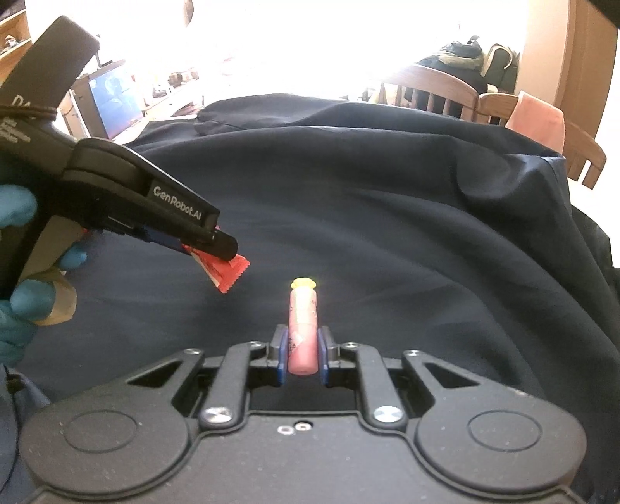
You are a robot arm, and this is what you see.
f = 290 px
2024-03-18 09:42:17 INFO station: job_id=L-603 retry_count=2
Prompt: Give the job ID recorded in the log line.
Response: The job ID is L-603.

Prompt: What's the depth to the spot at (x=299, y=78)? Report lengths in mm.
Response: 3114mm

Prompt: The spot at (x=532, y=156) and the pink tube located at (x=303, y=330): which is further from the camera?
Response: the spot at (x=532, y=156)

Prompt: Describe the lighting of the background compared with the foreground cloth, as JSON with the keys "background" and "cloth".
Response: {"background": "overexposed and very bright", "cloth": "dark"}

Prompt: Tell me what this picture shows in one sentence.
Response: A gripper holds a pink tube with a yellow end over a dark cloth, while a blue-gloved hand at the left works another gripper holding a small red and white packet.

Prompt: What's the range from the camera to the lit screen located at (x=112, y=101)? Report lengths in mm.
Response: 1539mm

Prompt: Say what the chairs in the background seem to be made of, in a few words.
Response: Light brown wood

